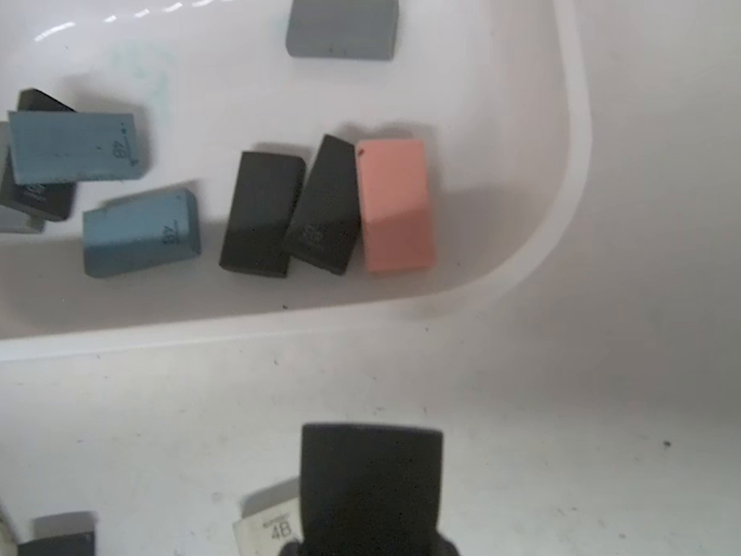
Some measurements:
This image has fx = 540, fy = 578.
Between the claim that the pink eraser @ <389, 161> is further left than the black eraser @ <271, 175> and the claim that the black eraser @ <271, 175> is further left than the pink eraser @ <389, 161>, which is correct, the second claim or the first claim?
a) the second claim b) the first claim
a)
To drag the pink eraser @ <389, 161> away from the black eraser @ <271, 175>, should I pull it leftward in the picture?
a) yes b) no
b)
